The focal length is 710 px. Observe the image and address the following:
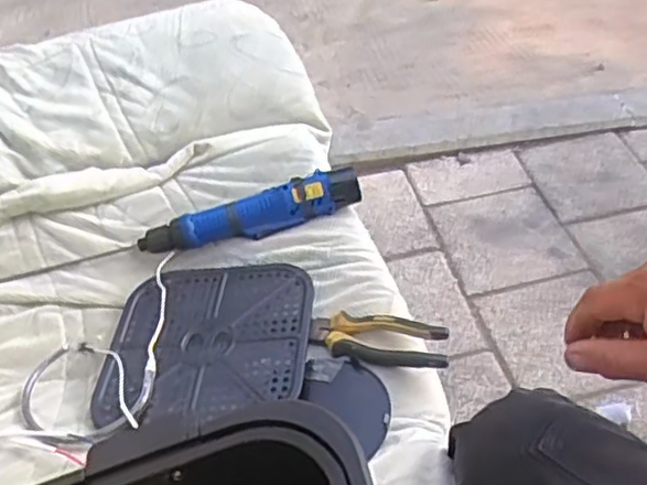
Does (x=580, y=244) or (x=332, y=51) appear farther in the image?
(x=332, y=51)

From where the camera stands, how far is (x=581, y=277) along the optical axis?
1273 mm

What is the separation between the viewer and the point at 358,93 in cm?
164.0

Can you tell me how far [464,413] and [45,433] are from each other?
2.058ft

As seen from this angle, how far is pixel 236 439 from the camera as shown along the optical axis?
18.02 inches

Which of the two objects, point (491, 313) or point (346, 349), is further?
point (491, 313)

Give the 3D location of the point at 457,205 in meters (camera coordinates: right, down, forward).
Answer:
(0.266, -0.073, 1.392)

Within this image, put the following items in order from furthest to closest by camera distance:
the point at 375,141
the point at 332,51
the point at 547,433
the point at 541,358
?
the point at 332,51 > the point at 375,141 > the point at 541,358 > the point at 547,433

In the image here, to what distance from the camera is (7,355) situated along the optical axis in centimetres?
75.8

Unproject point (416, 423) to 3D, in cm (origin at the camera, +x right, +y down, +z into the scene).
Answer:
(8.9, 17.3, 67.4)

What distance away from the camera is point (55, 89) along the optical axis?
101.0 centimetres

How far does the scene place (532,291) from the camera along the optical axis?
1252 millimetres

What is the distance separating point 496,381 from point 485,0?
116.0cm

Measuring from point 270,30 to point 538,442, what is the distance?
2.456 feet

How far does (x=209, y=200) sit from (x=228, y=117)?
0.422ft

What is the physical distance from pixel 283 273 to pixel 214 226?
0.354 ft

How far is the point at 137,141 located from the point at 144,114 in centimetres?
4.3

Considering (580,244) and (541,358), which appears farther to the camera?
(580,244)

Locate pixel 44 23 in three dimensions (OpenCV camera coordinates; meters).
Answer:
(-0.680, -0.534, 1.751)

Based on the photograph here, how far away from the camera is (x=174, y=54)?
1.01m

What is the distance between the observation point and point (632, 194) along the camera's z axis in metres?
1.41

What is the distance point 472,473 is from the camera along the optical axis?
20.68 inches

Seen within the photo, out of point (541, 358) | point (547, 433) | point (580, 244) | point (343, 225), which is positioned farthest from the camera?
point (580, 244)
